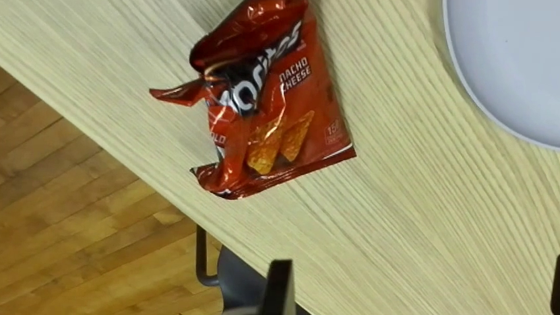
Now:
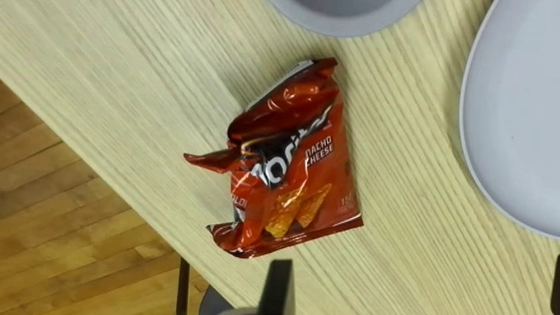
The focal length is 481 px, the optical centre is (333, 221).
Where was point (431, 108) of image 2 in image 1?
[414, 16]
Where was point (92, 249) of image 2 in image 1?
[112, 220]
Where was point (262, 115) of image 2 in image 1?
[227, 38]
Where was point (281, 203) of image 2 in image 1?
[261, 135]
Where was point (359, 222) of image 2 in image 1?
[352, 153]
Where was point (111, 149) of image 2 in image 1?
[85, 98]
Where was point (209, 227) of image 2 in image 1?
[193, 170]
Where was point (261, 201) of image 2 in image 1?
[238, 134]
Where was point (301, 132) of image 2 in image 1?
[269, 52]
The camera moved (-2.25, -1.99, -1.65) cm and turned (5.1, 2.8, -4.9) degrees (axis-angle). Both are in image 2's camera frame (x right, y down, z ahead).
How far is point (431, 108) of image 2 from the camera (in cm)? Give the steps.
Same point in image 1: (414, 16)
Lens distortion: small
With the camera's turn undone = (414, 16) rotated by (-5.1, -2.8, 4.9) degrees = (403, 72)
Shift in y = 72 − 108 = -36 px
Pixels from centre = 72 − 221 = -149 px
Depth = (focal length × move down − pixels from centre × move ahead) ÷ shift = (481 × (-1.99) − (-149) × (-1.65)) ÷ (-36) = (-957.19 − 245.85) ÷ (-36) = -1203.04 ÷ (-36) = 33.4 cm
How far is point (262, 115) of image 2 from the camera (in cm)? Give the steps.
Same point in image 1: (227, 38)
Lens distortion: small
With the camera's turn undone = (227, 38) rotated by (-5.1, -2.8, 4.9) degrees = (220, 75)
Shift in x = 220 − 262 = -42 px
Pixels from centre = 220 − 333 = -113 px
Depth = (focal length × move right − pixels from centre × move ahead) ÷ shift = (481 × (-2.25) − (-113) × (-1.65)) ÷ (-42) = (-1082.25 − 186.45) ÷ (-42) = -1268.7 ÷ (-42) = 30.2 cm
